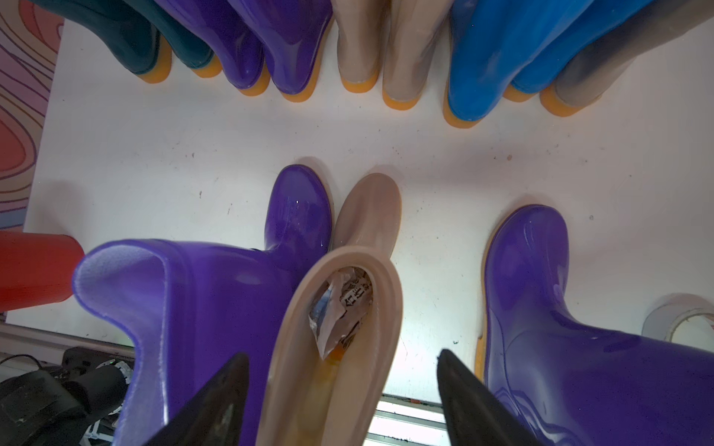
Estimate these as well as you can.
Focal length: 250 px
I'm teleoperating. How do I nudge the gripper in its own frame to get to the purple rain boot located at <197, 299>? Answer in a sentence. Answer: Move the gripper 2.8 inches to the left, 0.2 inches up and 1.1 inches forward.
